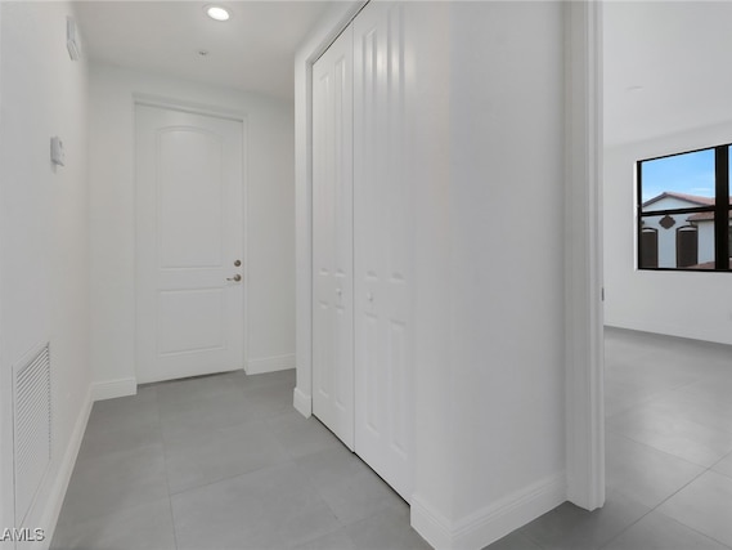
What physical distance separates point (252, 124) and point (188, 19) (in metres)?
1.19

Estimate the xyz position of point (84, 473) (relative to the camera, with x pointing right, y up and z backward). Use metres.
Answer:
(-1.43, -1.00, -1.97)

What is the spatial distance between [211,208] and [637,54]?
3.90m

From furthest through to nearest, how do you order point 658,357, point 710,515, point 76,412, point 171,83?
point 658,357, point 171,83, point 76,412, point 710,515

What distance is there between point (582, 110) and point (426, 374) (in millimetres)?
1288

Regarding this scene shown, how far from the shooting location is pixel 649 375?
3.54m

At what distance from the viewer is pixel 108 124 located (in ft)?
10.1

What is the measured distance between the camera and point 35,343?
147 centimetres

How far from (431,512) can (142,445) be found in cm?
176

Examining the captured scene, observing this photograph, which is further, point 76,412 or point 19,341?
point 76,412

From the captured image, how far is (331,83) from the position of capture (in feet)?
7.76

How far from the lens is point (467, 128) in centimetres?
140

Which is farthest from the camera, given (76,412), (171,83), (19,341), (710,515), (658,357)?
(658,357)

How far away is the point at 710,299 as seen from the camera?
4.93 meters

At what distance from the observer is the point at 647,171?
561cm

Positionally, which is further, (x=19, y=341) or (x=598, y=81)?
(x=598, y=81)

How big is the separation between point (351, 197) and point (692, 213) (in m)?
5.38

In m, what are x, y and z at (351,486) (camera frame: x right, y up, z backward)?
(-0.07, -1.00, -1.84)

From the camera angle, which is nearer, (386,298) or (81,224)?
(386,298)

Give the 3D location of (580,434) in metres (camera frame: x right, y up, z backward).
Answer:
(0.93, -0.69, -1.67)

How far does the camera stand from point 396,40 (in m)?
1.73

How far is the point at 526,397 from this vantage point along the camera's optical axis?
159 cm

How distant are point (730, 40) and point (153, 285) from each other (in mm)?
5063
